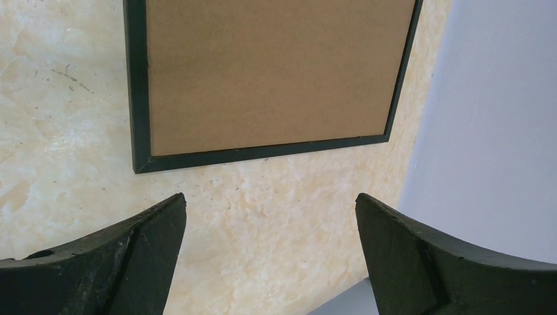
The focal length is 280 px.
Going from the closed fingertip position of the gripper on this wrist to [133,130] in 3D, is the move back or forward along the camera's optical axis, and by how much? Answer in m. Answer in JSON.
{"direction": "forward", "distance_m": 0.121}

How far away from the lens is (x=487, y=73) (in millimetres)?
526

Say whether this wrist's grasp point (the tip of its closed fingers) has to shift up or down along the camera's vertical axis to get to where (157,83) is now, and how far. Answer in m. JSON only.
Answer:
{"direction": "up", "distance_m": 0.093}

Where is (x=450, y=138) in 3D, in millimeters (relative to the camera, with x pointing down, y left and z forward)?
(-44, -362, 595)

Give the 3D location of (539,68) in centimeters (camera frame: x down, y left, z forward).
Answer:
(-15.2, -43.6, 46.9)

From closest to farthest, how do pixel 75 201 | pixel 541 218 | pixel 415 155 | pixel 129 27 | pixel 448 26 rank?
pixel 129 27
pixel 75 201
pixel 541 218
pixel 448 26
pixel 415 155

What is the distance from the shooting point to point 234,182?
14.77 inches

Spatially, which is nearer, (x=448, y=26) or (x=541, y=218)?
(x=541, y=218)

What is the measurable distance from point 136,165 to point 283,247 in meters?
0.29

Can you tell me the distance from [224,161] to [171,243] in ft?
0.73

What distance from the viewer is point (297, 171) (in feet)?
1.44

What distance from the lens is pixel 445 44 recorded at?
0.56 m

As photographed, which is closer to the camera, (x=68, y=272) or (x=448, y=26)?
(x=68, y=272)

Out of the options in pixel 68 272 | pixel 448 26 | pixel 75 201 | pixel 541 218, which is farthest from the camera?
pixel 448 26

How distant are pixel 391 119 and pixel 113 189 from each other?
1.490 feet

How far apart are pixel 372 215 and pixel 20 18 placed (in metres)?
0.28

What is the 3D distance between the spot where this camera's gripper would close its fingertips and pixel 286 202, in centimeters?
30.2

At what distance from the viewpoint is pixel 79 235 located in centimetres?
28.1

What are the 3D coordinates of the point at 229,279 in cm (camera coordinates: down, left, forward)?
(18.3, 7.5, 43.0)

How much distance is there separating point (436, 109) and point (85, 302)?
2.226ft

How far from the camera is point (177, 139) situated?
0.30 meters

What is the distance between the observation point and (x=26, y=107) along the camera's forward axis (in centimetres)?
22.6

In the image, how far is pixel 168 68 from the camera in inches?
10.67

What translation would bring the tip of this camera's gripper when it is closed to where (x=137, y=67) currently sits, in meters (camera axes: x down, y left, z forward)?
(-0.103, 0.123, 0.105)

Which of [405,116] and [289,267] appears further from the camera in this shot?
[405,116]

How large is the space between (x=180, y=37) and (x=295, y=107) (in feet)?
0.56

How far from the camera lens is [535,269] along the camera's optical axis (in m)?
0.05
